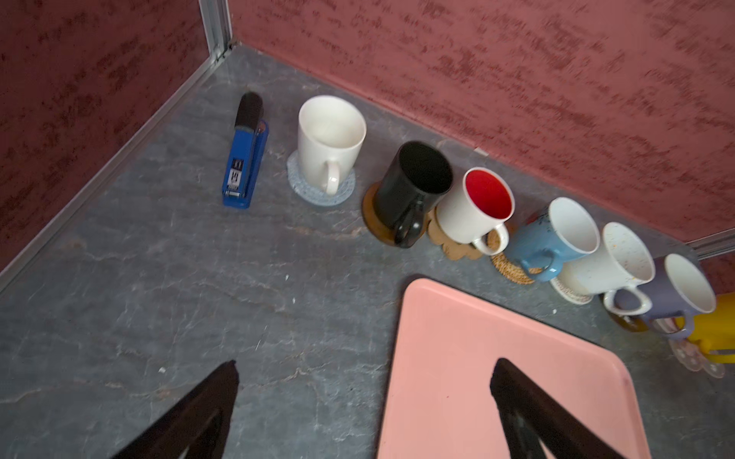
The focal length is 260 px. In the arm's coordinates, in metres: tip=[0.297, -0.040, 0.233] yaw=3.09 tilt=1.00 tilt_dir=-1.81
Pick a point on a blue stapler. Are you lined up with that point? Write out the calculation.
Blue stapler: at (243, 161)
Going straight down, the gripper lands at: (304, 382)
Gap right in the picture ≈ -0.105 m
Gap up in the picture ≈ 0.232 m
Picture right, in the arm's axes = (cos(yaw), sin(yaw)) = (cos(3.09), sin(3.09)) = (-0.999, 0.052)
Picture up, in the arm's axes = (-sin(yaw), cos(yaw)) = (-0.052, -0.999)
Move = gap right × picture right + gap up × picture up = -0.105 × (-0.999, 0.052) + 0.232 × (-0.052, -0.999) = (0.093, -0.237) m
Target = tip + move = (0.297, -0.040) + (0.093, -0.237) = (0.390, -0.277) m
Distance to move = √(0.093² + (-0.237)²) = 0.255 m
Lined up (within 0.02 m)? 0.255 ≥ 0.02, so no
